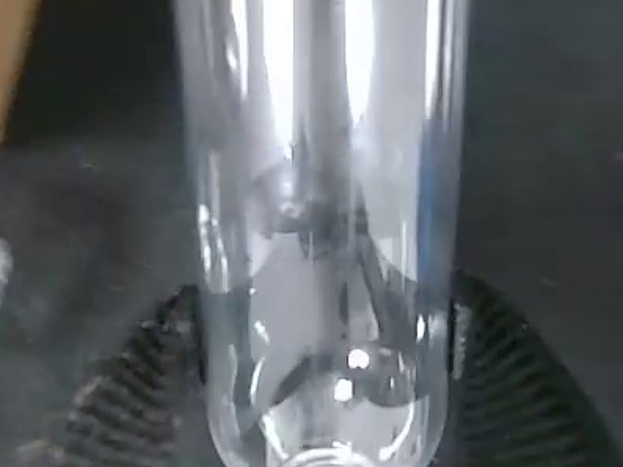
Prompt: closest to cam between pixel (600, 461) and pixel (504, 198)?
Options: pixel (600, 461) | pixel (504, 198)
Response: pixel (600, 461)

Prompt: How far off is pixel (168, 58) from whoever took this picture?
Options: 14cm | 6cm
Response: 14cm

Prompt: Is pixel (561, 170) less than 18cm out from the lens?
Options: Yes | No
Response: Yes

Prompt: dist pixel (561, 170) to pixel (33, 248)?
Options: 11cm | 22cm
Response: 11cm

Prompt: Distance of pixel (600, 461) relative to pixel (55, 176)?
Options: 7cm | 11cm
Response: 11cm

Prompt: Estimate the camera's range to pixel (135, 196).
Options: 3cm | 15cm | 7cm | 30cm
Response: 15cm

